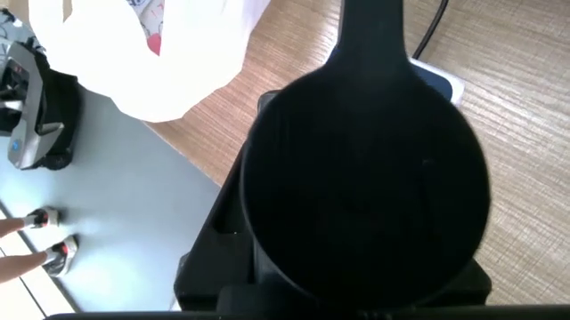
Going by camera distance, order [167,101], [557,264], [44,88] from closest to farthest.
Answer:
[557,264] < [167,101] < [44,88]

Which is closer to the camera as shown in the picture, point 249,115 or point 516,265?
point 516,265

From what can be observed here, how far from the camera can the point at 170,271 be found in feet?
4.26

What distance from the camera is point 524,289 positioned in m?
0.21

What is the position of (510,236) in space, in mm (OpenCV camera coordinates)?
(171, 59, 218)

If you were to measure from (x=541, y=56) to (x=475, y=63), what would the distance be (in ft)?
0.13

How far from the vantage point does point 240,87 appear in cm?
34.1

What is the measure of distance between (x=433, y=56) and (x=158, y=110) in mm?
269

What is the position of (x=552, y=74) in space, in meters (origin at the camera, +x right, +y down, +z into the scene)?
(0.194, -0.061, 0.209)

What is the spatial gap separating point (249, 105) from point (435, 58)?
0.19m

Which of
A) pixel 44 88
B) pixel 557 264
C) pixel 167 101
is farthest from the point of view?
pixel 44 88

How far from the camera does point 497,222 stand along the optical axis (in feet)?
0.73

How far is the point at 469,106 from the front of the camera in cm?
23.4

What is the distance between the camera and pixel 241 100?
0.34 m

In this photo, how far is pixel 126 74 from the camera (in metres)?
0.27

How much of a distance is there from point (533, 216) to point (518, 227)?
0.49 inches

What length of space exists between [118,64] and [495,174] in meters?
0.33

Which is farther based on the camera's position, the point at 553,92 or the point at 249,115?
the point at 249,115

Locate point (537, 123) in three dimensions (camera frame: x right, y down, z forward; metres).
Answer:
(0.186, -0.026, 0.213)

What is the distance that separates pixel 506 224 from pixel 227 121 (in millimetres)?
287

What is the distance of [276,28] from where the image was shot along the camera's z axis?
1.054 feet

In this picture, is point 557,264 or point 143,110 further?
point 143,110

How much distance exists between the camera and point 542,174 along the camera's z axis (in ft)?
0.69
